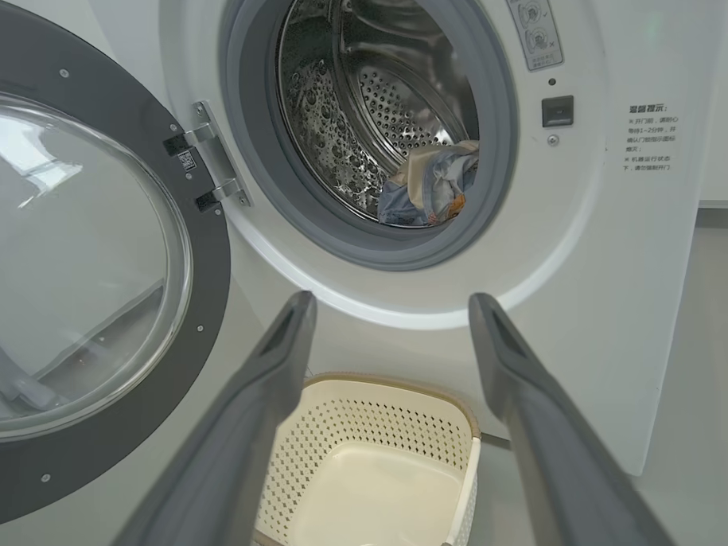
how far away is the clothes at (x=429, y=192) from the camera in this shot
44.8 centimeters.
In this picture, how far from the camera is the surface at (x=615, y=226)?
Maybe 27.5 centimeters.
Compare the depth of the surface at (x=678, y=211) and the surface at (x=609, y=302). Which is farther?
the surface at (x=609, y=302)
Estimate depth: the surface at (x=642, y=418).
Depth: 37.3 centimeters.
Between the surface at (x=693, y=44) and the surface at (x=508, y=93), which is at greater depth?
It's the surface at (x=508, y=93).
What's the depth to the surface at (x=431, y=193)?
It's 44.8 centimeters away.
How far off is the clothes at (x=429, y=192) from the surface at (x=693, y=44)?
It's about 27.2 centimeters.
Roughly how far is the surface at (x=508, y=93) from the surface at (x=678, y=211) in the actual scene?
roughly 13.9 centimeters
